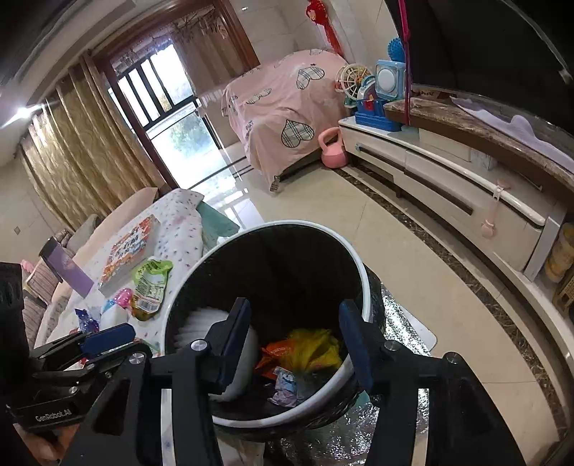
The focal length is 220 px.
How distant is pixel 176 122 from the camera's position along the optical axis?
280.4cm

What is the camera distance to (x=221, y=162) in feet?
8.928

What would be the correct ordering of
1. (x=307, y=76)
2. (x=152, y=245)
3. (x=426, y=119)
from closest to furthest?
(x=152, y=245), (x=426, y=119), (x=307, y=76)

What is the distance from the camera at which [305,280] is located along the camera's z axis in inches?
10.46

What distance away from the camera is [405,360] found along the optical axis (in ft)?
0.220

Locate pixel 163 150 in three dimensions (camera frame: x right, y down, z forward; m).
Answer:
(-2.138, -1.587, 2.955)

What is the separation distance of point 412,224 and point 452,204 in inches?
9.30

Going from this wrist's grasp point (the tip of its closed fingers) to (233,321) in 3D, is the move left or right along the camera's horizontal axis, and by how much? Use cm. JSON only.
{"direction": "left", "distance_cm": 2.8}

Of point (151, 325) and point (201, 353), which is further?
point (151, 325)

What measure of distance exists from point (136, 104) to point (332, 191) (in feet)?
11.895

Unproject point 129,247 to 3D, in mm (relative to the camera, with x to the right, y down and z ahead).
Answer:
(-361, 4, 393)

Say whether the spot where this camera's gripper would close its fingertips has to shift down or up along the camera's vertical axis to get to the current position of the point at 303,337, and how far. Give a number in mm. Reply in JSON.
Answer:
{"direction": "down", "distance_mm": 77}

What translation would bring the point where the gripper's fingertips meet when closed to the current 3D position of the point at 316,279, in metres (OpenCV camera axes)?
(0.027, 0.001, 0.121)

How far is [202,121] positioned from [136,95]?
135.8 cm

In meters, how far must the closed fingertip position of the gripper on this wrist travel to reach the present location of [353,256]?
0.066

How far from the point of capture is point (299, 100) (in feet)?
3.665

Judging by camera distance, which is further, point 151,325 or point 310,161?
point 310,161

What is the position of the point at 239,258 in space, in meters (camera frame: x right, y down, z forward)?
(-0.063, 0.016, 0.261)

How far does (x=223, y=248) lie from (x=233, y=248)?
12mm

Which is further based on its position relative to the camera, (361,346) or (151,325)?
(151,325)

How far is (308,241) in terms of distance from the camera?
0.223 meters

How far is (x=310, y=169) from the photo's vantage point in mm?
1475

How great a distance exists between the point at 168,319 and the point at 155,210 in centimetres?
49.6

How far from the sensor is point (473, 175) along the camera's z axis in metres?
0.454

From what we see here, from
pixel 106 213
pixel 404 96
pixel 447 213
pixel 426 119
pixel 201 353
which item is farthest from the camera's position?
pixel 106 213

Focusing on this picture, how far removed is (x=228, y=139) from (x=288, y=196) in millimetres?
2573

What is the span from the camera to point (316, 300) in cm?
27.5
